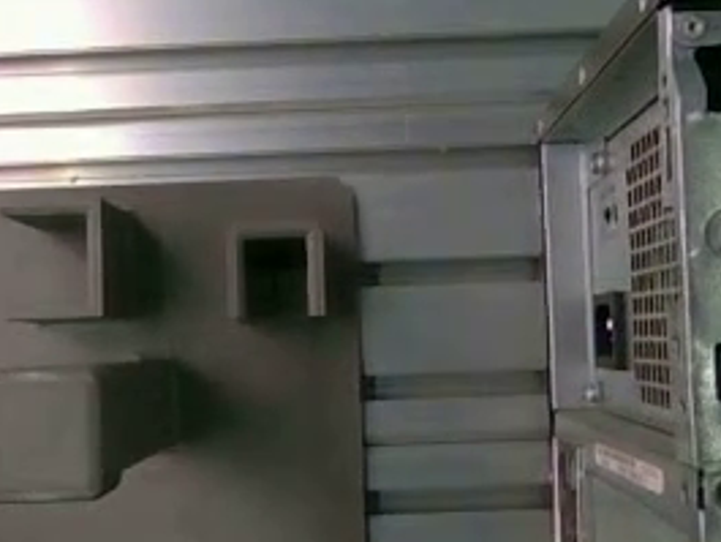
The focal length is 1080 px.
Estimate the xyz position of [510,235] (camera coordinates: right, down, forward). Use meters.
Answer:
(0.053, -0.012, 0.381)

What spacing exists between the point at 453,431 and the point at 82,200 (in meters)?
0.15

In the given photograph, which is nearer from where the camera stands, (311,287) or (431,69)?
(311,287)

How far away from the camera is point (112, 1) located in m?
0.39

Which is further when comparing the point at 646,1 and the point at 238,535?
the point at 238,535

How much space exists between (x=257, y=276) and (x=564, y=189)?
110mm

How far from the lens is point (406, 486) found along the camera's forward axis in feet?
1.23

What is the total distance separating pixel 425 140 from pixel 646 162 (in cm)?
10.9

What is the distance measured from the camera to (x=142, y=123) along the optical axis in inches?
15.19

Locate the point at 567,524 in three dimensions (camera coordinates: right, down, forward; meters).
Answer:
(0.068, 0.083, 0.354)

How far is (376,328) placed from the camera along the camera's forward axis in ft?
1.25

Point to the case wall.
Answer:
(667, 439)

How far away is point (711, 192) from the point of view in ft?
0.69

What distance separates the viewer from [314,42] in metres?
0.39

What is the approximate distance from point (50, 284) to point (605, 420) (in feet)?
0.64

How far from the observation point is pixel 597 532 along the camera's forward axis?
11.90 inches

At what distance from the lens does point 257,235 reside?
337 millimetres

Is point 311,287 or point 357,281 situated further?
point 357,281

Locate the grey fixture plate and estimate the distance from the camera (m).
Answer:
[53,439], 0.233 m
